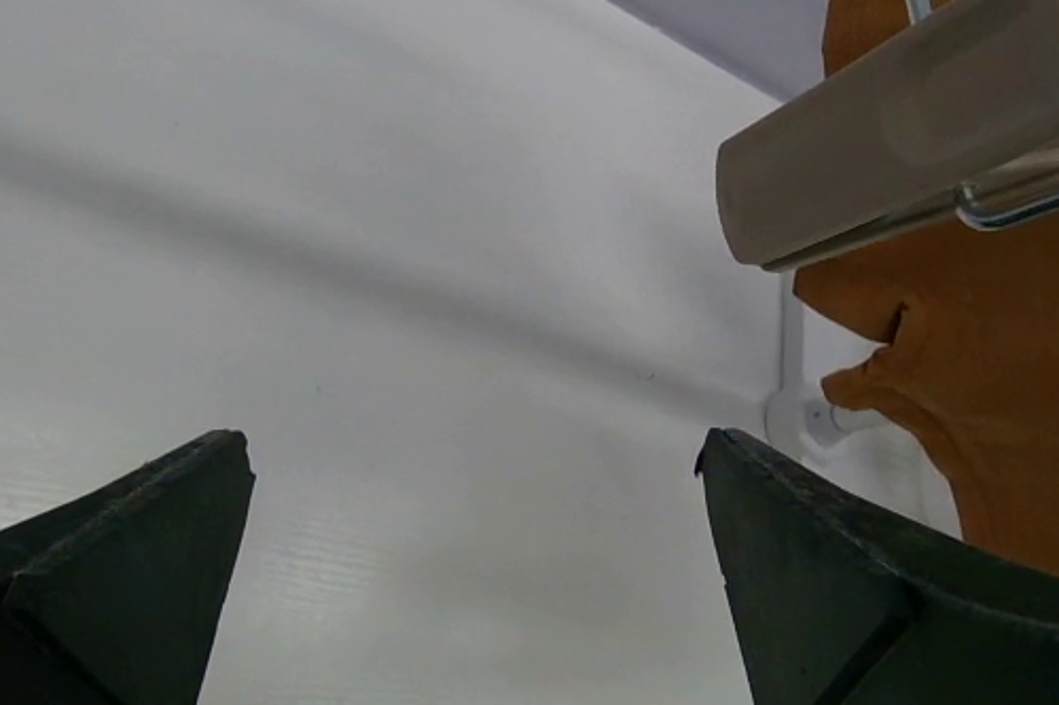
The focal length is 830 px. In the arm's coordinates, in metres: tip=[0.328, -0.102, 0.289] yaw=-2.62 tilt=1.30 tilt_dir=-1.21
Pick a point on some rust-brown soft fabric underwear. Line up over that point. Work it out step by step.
Rust-brown soft fabric underwear: at (1026, 363)
Going straight down, the gripper lands at: (187, 581)
Gap right in the picture ≈ 0.318 m
Gap up in the picture ≈ 0.094 m
Picture right, in the arm's axes = (cos(yaw), sin(yaw)) = (cos(-2.62), sin(-2.62)) = (-0.867, -0.498)
Picture up, in the arm's axes = (-sin(yaw), cos(yaw)) = (0.498, -0.867)
Move = gap right * picture right + gap up * picture up = 0.318 * (-0.867, -0.498) + 0.094 * (0.498, -0.867) = (-0.229, -0.240) m
New position = tip + move = (0.328, -0.102) + (-0.229, -0.240) = (0.099, -0.342) m
Length of the move = sqrt((-0.229)^2 + (-0.240)^2) = 0.332 m
Already lined up (within 0.02 m)? 0.332 >= 0.02, so no
